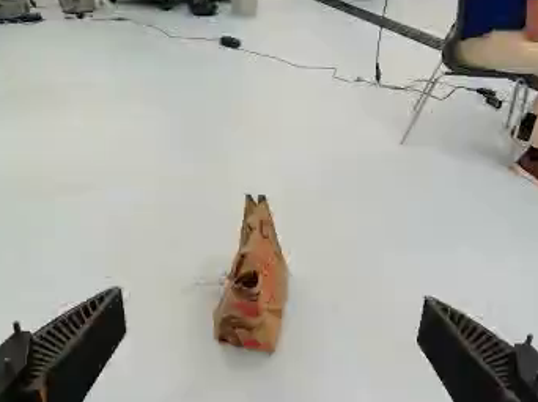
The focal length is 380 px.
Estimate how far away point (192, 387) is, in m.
1.01
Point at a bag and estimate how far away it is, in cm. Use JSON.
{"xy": [250, 310], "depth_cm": 98.7}
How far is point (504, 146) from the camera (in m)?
2.05
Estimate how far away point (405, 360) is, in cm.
108.0
